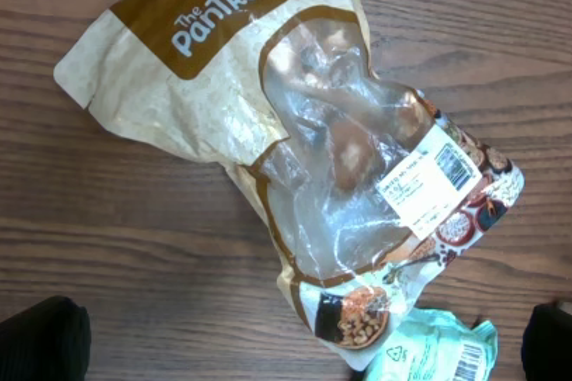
Would a gripper starting at the left edge of the image have more or less risk of hitting the label located at <430, 182> than one at the right edge?
a) more b) less
b

If rows were numbered upward starting from the bottom edge, which of the little green packet located at <433, 363> or the label located at <430, 182> would be in a lower-numbered row?
a) the little green packet b) the label
a

Scanning the photo from top to bottom, which of the label located at <430, 182> or the little green packet located at <433, 363> would you reach first?
a) the little green packet b) the label
b

For a grab at the centre of this view, which way would the grab be too far relative to the little green packet located at <433, 363>, left or right?
a) left b) right
a

